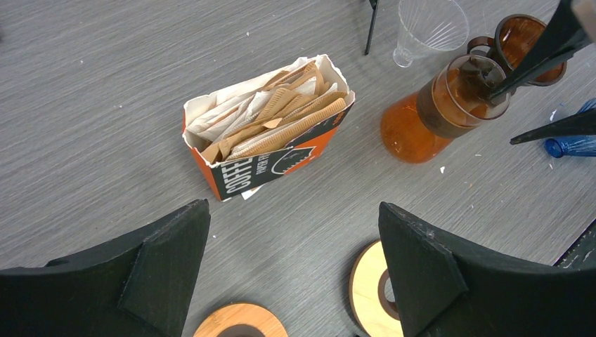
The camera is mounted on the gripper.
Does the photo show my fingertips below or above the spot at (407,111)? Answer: below
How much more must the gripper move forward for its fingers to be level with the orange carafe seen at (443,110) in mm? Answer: 159 mm
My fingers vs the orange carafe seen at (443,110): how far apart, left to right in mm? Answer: 149 mm to the right
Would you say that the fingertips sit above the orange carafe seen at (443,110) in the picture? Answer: no
